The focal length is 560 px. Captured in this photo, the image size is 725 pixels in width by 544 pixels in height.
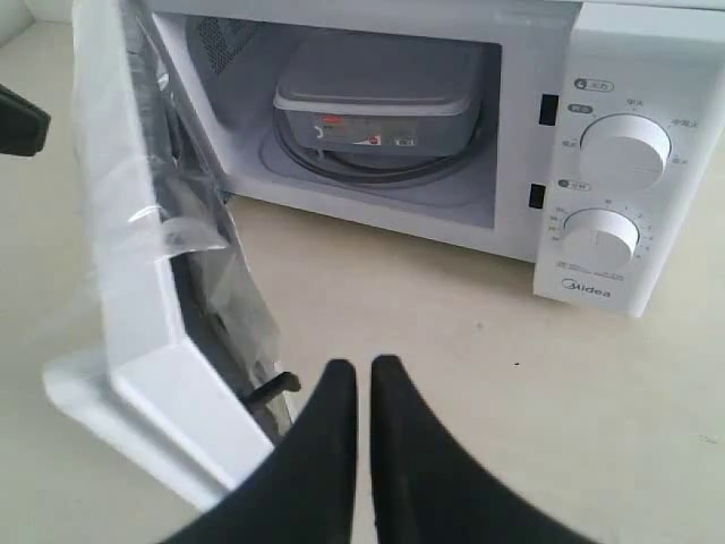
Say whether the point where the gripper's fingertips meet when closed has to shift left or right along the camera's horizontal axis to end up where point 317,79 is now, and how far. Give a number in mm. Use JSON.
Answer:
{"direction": "left", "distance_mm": 42}

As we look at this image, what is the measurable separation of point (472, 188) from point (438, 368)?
0.552ft

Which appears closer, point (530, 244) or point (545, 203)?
point (545, 203)

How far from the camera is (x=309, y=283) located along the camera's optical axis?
0.538m

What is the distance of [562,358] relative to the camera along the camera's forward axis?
0.450 meters

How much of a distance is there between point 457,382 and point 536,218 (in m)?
0.145

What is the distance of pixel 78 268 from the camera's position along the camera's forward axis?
0.598m

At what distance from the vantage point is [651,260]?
0.382 m

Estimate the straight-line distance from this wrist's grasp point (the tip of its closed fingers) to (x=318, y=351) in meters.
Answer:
0.374

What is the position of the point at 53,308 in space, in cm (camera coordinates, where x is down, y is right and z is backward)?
(6.1, -30.8, -56.5)

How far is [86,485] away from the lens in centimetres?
44.3

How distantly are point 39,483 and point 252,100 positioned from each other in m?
0.414

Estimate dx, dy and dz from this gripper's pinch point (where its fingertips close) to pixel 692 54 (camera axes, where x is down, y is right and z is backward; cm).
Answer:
(-12.5, 15.6, -14.7)

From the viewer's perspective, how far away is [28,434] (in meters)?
0.478

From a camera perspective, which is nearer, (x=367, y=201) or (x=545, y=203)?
(x=545, y=203)

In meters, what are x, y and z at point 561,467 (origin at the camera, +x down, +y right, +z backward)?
(0.155, 0.142, -0.398)

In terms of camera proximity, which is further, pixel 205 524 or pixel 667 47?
pixel 667 47

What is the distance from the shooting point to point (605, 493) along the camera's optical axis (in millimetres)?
383

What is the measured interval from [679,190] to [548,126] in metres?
0.084

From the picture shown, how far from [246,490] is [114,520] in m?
0.429

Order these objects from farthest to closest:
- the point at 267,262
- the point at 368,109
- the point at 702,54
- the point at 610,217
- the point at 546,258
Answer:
the point at 267,262 → the point at 368,109 → the point at 546,258 → the point at 610,217 → the point at 702,54

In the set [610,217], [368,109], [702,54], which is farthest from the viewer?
[368,109]

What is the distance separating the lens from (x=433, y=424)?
0.090 meters

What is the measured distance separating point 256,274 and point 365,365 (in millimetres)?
457

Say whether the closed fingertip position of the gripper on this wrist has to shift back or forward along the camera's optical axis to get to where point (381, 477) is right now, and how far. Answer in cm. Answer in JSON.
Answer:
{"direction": "back", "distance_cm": 3.0}

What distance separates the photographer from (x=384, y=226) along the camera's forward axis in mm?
546

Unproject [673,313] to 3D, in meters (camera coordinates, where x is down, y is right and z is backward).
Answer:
(0.054, 0.256, -0.461)
